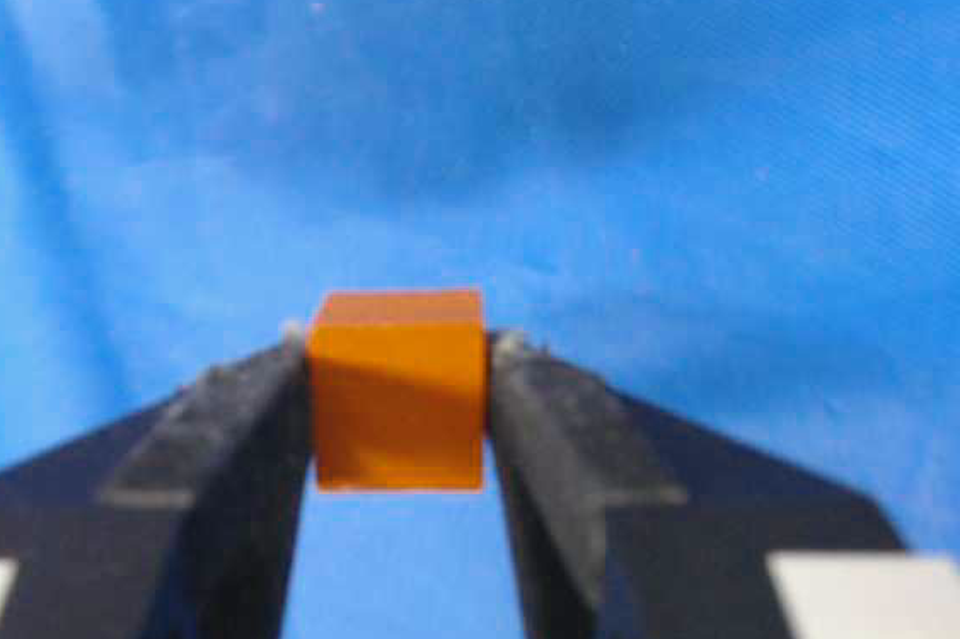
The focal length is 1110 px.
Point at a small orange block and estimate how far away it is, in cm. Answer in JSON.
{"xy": [398, 389], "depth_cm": 15.3}
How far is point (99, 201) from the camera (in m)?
0.234
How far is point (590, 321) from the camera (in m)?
0.229
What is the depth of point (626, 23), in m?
0.218
